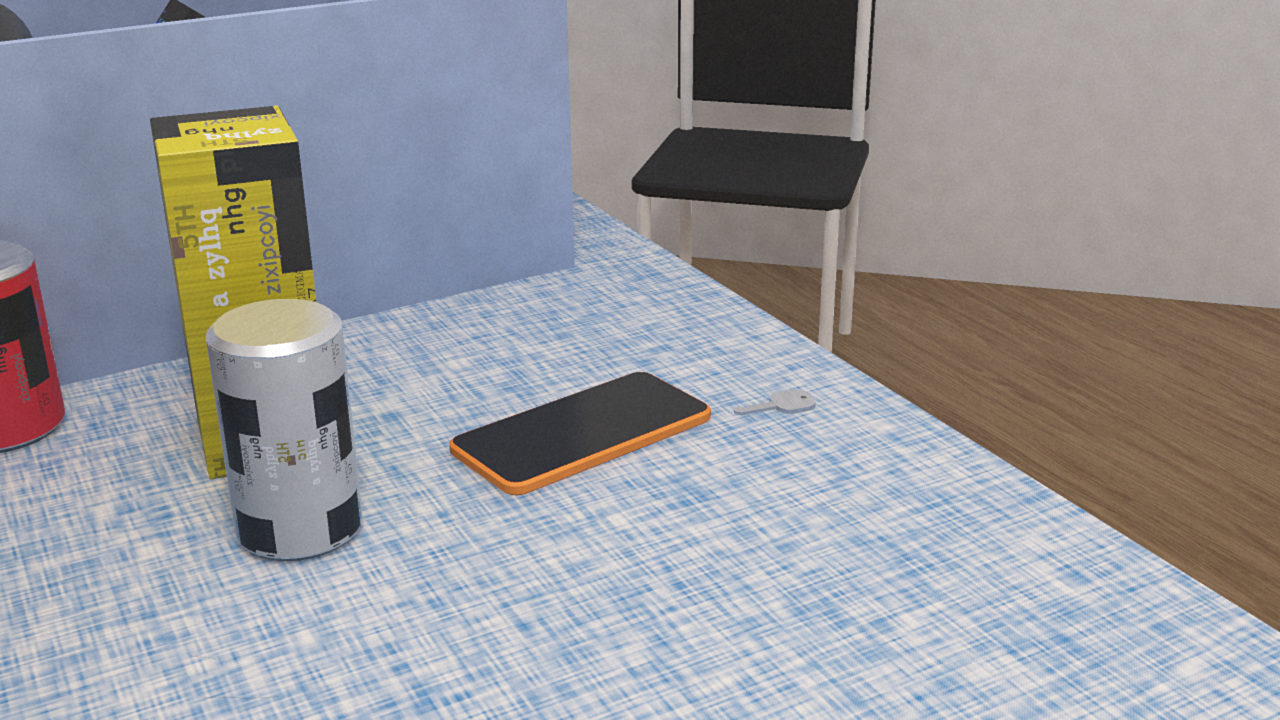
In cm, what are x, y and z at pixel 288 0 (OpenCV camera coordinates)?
(-32.2, -33.0, 129.7)

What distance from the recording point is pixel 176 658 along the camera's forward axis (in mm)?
655

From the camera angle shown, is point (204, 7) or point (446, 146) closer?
point (446, 146)

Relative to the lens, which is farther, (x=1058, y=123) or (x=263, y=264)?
(x=1058, y=123)

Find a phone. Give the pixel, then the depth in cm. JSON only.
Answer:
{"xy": [578, 432], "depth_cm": 83.4}

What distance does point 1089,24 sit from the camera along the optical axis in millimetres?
3219

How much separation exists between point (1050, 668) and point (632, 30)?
9.891ft

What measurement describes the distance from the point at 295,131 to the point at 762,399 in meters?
0.355

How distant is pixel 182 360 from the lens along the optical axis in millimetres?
947

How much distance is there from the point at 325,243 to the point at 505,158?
0.146m

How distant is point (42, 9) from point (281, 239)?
57.6 centimetres

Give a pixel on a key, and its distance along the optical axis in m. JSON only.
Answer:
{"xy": [782, 403], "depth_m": 0.878}

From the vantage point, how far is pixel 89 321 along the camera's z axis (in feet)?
2.979

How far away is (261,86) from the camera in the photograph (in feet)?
2.993

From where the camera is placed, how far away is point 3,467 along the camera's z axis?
0.817 metres

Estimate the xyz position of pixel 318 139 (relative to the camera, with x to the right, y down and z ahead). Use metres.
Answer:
(-0.215, -0.148, 0.946)

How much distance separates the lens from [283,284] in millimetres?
771

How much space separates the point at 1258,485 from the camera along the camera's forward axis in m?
2.634
